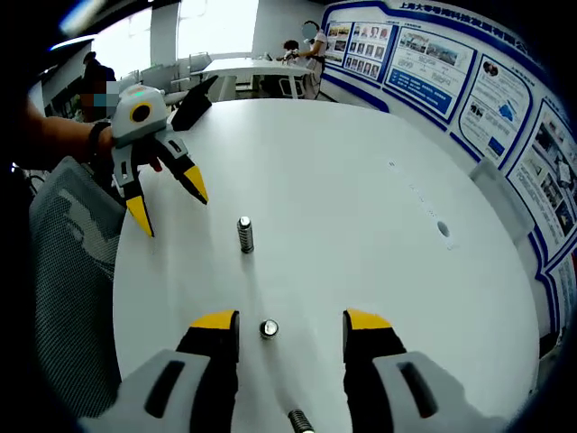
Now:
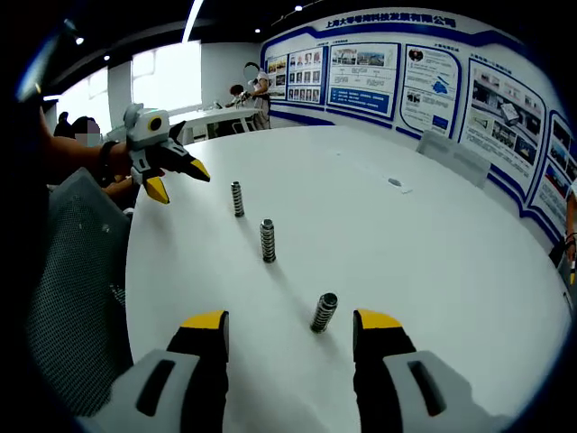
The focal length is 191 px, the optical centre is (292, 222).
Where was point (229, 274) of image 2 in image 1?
hidden
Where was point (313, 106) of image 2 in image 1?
[369, 81]
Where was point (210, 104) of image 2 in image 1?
[260, 54]
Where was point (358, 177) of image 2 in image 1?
[407, 211]
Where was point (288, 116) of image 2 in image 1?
[341, 84]
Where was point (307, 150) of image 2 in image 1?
[357, 146]
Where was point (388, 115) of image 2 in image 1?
[445, 116]
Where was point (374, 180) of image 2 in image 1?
[423, 221]
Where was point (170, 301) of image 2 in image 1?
[158, 350]
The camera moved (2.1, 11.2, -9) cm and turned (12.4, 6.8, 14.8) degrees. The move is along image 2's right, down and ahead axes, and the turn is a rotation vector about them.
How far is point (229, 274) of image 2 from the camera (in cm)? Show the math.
In image 1: hidden, so can't triangulate
Depth ≈ 21.3 cm
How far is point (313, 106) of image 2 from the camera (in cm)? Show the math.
In image 1: (369, 81)
Lens distortion: too large to triangulate
Depth ≈ 274.7 cm
